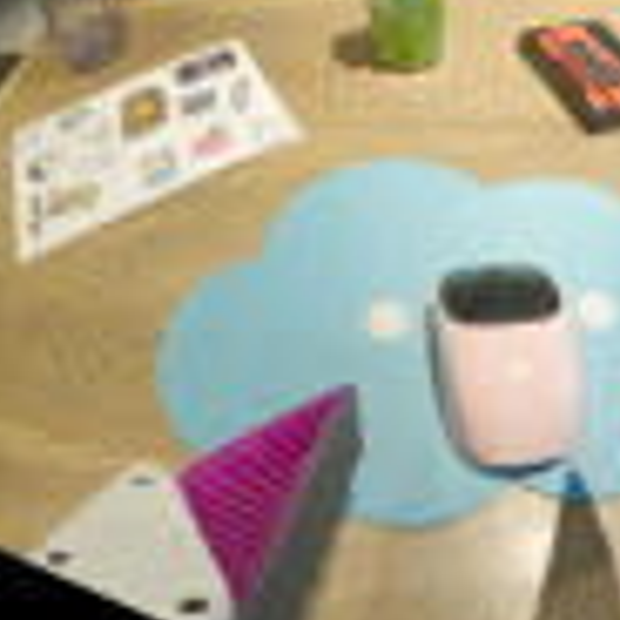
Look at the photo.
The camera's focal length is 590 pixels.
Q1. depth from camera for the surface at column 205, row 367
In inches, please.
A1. 11.6 in.

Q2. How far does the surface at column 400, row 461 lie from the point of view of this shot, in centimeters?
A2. 25.4 cm.

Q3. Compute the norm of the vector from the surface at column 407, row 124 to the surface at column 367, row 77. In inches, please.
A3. 2.5 in.

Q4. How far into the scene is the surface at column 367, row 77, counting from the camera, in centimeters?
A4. 41.1 cm.

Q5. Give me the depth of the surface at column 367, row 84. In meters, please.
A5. 0.406 m.

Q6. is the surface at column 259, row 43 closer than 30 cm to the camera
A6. No.

